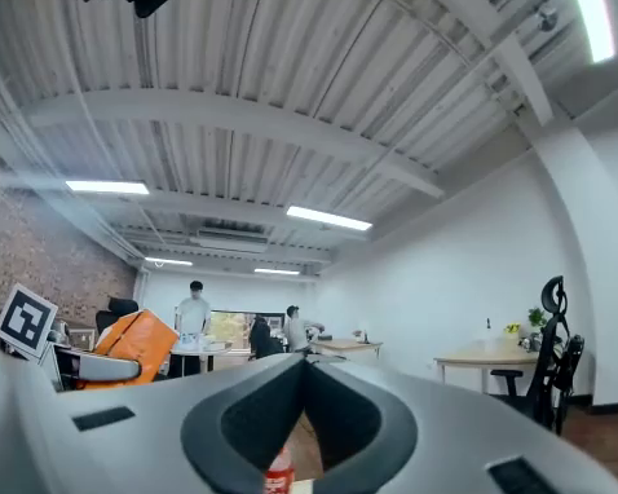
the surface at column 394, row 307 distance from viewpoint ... 3.07m.
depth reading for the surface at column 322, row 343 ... 2.94m.
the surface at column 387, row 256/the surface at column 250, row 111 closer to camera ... The surface at column 250, row 111.
